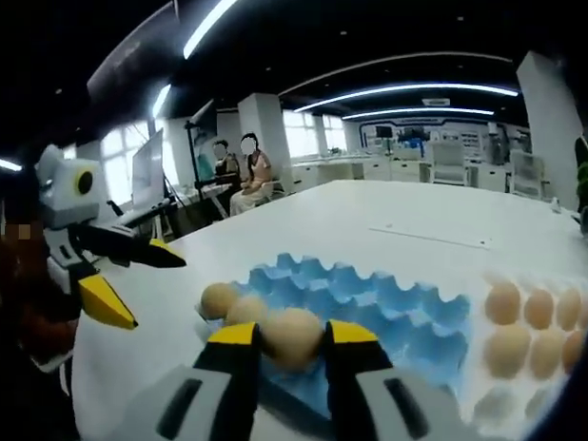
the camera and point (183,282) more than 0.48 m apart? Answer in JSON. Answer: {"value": false}
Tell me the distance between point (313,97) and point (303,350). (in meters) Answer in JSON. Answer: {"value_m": 5.84}
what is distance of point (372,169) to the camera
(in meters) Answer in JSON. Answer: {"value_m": 2.42}
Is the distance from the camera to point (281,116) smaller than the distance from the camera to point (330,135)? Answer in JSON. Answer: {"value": true}
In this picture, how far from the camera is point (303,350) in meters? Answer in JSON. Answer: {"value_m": 0.09}
